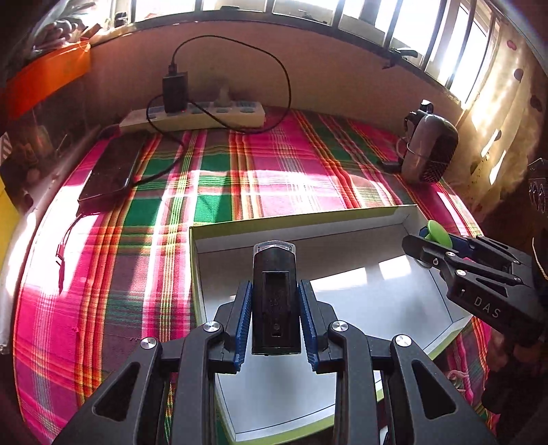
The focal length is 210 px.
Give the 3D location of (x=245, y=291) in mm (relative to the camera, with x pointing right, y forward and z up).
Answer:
(-15, 106, -30)

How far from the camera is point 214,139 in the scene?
285 mm

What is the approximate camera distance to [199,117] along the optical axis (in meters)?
0.290

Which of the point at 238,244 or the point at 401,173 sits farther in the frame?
the point at 401,173

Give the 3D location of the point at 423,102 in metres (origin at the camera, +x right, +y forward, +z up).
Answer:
(0.263, 0.248, 0.228)

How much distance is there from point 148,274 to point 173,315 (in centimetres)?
4.4

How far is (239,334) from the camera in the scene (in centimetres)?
7.5

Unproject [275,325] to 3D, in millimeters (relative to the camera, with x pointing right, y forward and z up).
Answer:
(1, 100, -47)

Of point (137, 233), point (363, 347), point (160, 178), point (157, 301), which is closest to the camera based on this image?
point (363, 347)

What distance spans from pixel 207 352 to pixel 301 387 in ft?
0.309

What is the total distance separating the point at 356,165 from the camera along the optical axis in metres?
0.307

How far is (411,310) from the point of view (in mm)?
165

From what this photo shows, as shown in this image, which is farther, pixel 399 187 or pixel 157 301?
pixel 399 187

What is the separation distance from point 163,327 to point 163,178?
168 millimetres

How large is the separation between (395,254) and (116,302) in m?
0.272

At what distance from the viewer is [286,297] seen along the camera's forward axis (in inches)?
4.23

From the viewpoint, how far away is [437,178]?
11.68 inches

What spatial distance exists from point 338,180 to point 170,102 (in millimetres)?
298

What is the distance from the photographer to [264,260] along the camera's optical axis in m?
0.121

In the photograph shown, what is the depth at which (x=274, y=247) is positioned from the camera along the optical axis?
0.126 metres

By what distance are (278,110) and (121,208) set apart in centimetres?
36.6

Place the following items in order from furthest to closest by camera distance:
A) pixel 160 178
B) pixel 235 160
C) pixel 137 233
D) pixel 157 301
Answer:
pixel 235 160
pixel 160 178
pixel 137 233
pixel 157 301

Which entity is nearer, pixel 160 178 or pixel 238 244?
pixel 238 244
